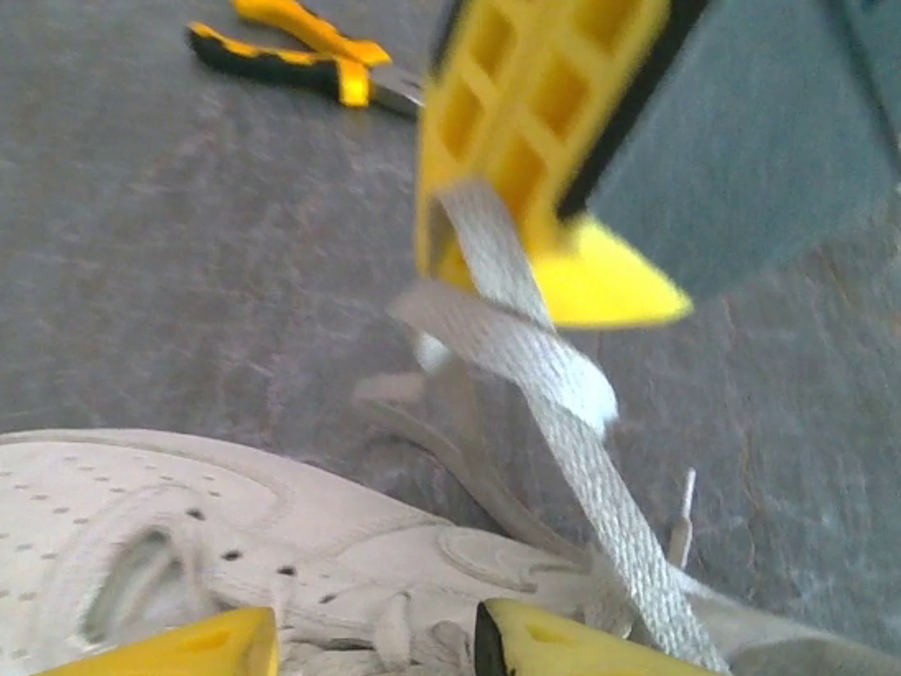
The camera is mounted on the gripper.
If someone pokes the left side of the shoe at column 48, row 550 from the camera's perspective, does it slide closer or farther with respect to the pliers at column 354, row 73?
closer
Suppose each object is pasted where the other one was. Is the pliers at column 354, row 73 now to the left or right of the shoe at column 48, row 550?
left
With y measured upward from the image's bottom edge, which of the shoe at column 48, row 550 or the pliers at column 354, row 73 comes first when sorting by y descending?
the pliers
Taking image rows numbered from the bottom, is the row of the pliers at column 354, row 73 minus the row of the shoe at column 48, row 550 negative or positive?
positive
